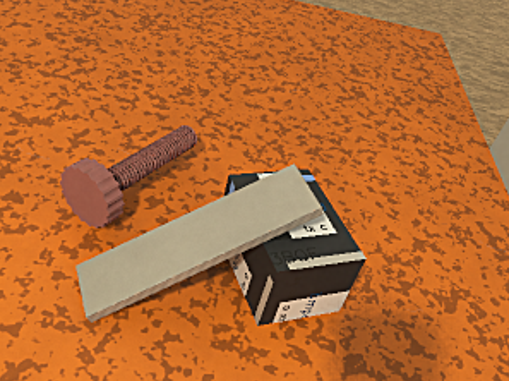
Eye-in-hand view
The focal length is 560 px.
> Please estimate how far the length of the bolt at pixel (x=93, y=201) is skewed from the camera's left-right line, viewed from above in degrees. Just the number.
56
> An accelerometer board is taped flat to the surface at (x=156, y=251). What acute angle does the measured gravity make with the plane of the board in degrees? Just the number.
62
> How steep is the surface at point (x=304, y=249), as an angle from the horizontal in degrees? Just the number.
0
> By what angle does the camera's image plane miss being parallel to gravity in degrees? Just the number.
39
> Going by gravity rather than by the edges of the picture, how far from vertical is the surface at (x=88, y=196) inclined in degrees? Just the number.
0
